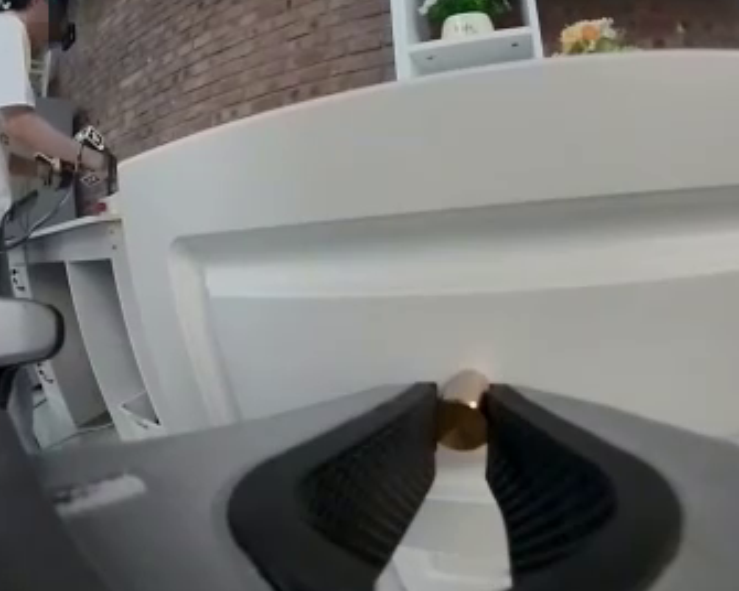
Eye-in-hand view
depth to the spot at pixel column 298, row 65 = 98.0 cm.
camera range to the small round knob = 10.7 cm.
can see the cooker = False.
